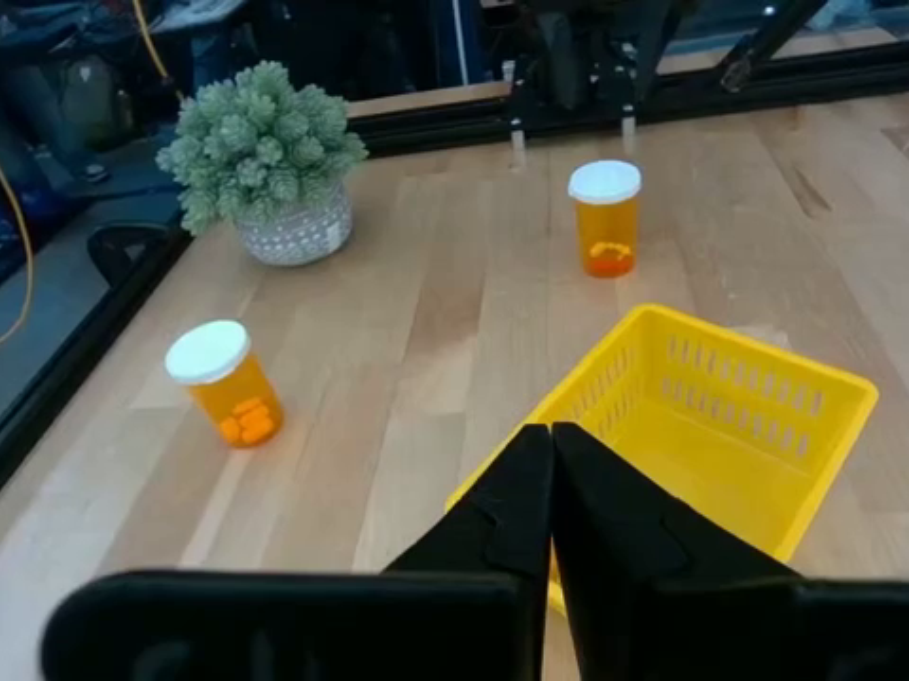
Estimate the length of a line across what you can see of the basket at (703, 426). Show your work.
True span ≈ 11.2 cm
Edge pixels: (579, 362), (836, 475)
Span in the image = sqrt((836 - 579)^2 + (475 - 362)^2) = 281 px
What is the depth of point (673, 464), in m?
0.30
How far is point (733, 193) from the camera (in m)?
0.47
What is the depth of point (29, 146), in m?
2.64
